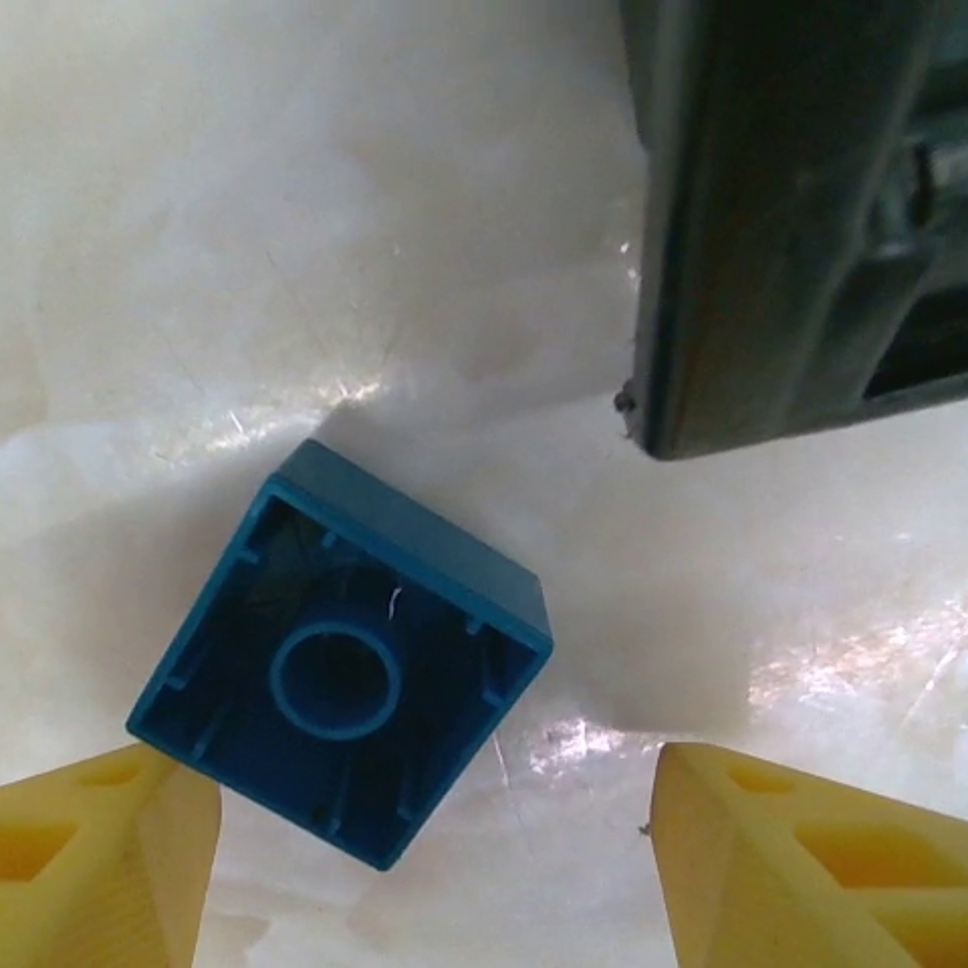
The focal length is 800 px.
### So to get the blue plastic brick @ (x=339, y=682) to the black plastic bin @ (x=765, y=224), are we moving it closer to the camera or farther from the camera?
closer

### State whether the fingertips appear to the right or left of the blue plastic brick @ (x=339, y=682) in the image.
right

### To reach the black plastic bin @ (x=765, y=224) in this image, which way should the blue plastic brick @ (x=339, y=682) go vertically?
up

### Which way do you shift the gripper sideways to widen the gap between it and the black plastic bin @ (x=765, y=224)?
left

